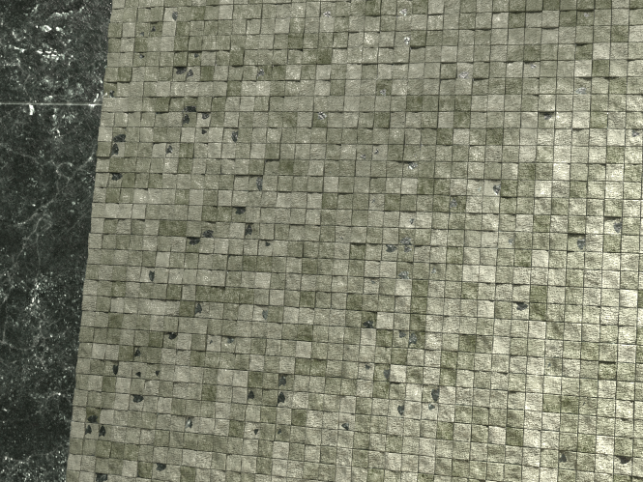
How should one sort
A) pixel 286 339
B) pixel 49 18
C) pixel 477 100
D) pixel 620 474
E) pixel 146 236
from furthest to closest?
pixel 49 18 → pixel 146 236 → pixel 286 339 → pixel 477 100 → pixel 620 474

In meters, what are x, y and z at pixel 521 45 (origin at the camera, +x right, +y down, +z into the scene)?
(0.24, -0.23, 0.98)

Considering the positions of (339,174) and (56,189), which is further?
(56,189)

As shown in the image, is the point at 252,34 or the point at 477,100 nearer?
the point at 477,100

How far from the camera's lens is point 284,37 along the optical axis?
3.62 feet

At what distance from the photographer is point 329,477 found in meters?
1.03

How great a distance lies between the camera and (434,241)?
1.00 meters

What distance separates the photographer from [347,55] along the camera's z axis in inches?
42.0

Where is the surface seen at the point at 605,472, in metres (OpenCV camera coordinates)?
(0.31, 0.26, 0.90)

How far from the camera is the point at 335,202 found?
106cm

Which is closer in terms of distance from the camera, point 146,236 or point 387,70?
point 387,70

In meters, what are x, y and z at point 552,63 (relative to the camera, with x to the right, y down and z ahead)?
(0.27, -0.21, 0.96)

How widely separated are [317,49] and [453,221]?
0.28 metres

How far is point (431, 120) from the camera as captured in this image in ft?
3.33

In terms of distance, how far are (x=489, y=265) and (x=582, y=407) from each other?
0.19 meters

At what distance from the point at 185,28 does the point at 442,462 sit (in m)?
0.65

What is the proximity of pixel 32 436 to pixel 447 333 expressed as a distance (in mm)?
580

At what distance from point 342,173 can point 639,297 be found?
15.3 inches

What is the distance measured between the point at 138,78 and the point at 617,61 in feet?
2.07

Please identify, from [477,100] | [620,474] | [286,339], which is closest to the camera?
[620,474]

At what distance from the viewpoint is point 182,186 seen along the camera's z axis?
1.15 m

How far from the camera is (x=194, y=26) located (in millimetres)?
1158

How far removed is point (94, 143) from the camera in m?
1.21
